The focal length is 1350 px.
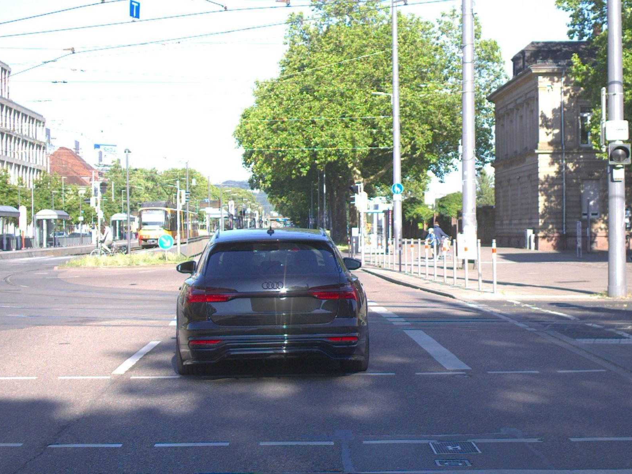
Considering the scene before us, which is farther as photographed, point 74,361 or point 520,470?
point 74,361

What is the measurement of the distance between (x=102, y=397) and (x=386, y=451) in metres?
3.73

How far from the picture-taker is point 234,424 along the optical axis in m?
10.3

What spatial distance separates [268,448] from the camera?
9.11m

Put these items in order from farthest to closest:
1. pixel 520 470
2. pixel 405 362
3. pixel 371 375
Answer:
pixel 405 362 > pixel 371 375 > pixel 520 470

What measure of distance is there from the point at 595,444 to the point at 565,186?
6477 cm

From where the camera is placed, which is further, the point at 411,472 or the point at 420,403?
the point at 420,403

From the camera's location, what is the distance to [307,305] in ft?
39.7

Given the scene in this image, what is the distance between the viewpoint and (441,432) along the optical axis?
32.1 ft

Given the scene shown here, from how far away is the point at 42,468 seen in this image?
8381 mm

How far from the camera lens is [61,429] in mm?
9981

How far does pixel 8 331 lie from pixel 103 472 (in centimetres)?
1109

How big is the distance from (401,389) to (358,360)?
1.51 ft

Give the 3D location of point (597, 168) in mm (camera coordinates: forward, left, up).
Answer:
(72630, -15120, 3650)

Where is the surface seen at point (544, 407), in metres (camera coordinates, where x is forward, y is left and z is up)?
(11.00, -1.86, -1.37)

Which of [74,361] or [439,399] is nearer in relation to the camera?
[439,399]

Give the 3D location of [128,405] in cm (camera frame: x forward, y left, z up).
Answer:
(1129, 156, -139)

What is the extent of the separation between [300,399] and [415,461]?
319 centimetres

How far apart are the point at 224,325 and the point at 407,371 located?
2275mm

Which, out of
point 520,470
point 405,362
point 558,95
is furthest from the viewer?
point 558,95

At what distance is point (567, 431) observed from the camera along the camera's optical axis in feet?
31.9

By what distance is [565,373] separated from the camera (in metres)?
13.2

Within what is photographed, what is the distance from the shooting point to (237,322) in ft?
39.6
